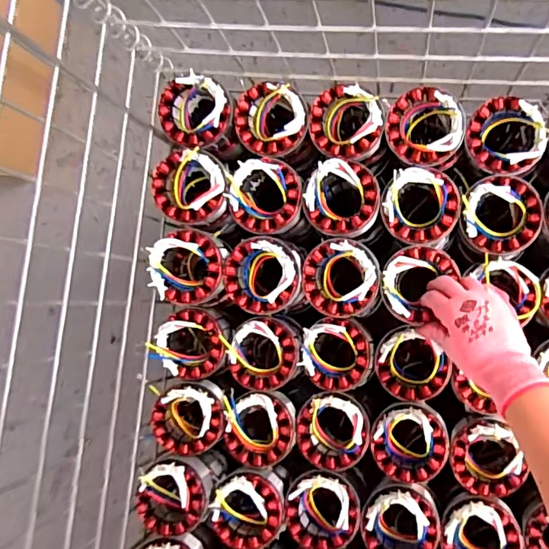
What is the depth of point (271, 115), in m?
0.540
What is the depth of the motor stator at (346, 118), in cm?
55.8
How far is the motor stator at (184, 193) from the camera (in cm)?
56.5
